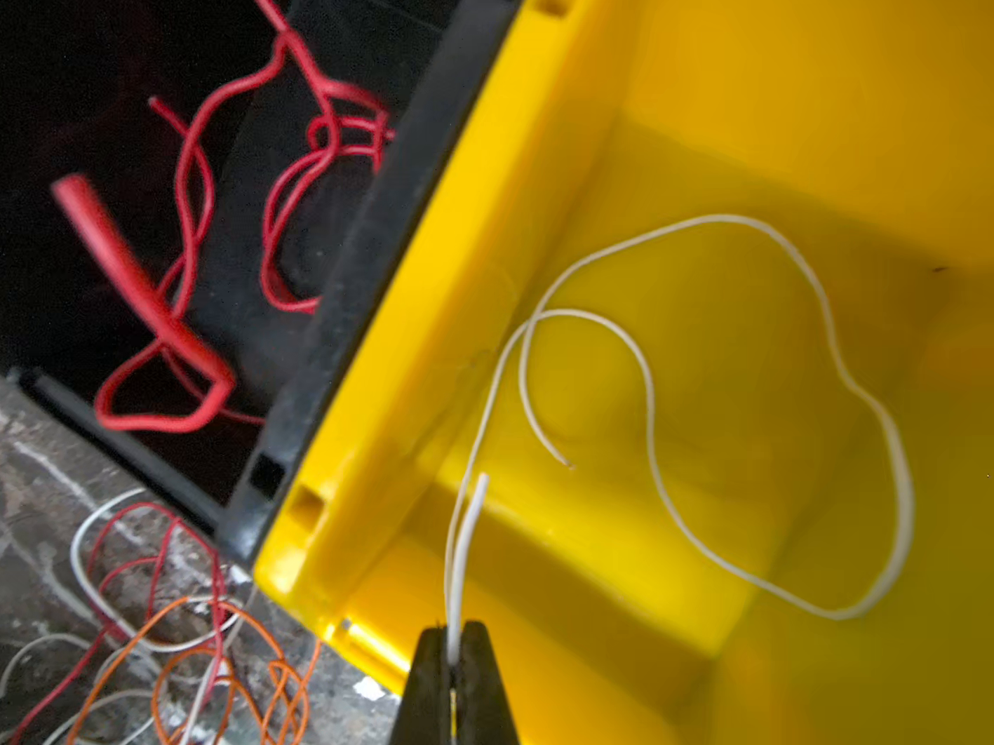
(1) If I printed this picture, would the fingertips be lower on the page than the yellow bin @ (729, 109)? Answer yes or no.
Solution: Yes.
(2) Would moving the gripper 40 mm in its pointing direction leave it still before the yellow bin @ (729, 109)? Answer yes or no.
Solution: Yes.
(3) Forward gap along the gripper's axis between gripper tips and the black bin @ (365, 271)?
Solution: 0.018 m.
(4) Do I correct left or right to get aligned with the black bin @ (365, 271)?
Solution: Left.
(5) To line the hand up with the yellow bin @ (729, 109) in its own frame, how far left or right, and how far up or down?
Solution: 0.066 m to the right, 0.092 m up.
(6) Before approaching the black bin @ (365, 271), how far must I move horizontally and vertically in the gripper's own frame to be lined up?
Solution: 0.016 m to the left, 0.067 m up.
